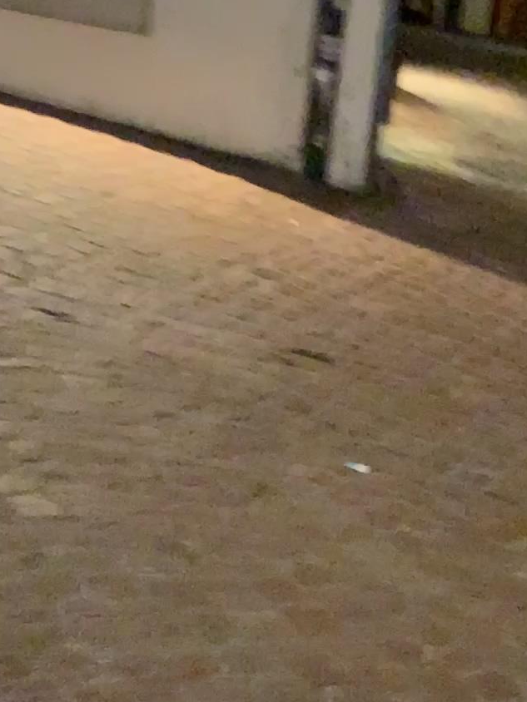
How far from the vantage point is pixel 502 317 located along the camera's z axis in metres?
4.41

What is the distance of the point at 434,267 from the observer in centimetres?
473

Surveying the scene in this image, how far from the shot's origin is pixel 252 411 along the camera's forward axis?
3.42m

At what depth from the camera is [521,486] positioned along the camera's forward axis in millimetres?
3304

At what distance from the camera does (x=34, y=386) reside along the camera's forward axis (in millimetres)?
3292

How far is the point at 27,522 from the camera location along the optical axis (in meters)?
2.65

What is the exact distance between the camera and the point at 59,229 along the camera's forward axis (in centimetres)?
442

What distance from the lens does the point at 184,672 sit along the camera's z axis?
2264mm

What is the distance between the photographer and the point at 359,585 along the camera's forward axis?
8.79ft
